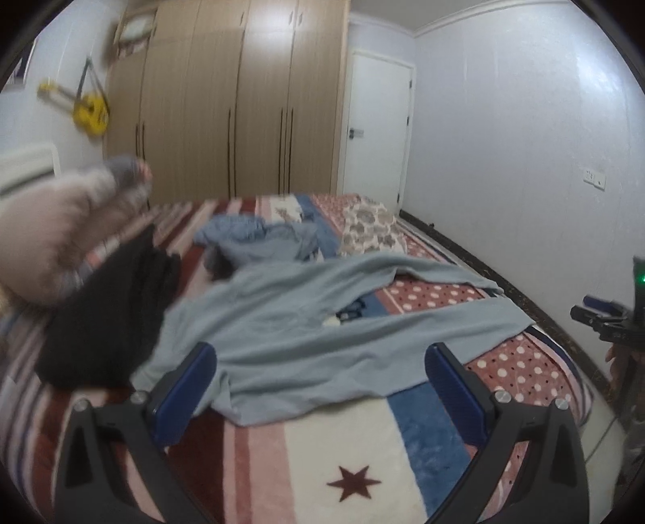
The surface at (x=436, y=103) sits one hundred ninety-seven centimetres from the camera.
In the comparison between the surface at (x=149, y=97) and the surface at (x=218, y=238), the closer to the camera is the surface at (x=218, y=238).
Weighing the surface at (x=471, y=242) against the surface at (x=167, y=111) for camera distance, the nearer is the surface at (x=167, y=111).
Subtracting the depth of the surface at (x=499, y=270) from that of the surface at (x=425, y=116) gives fifty-eight centimetres.
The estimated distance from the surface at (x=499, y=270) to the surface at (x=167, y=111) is three hundred seven centimetres.
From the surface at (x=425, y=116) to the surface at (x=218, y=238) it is two hundred seventy-three centimetres.
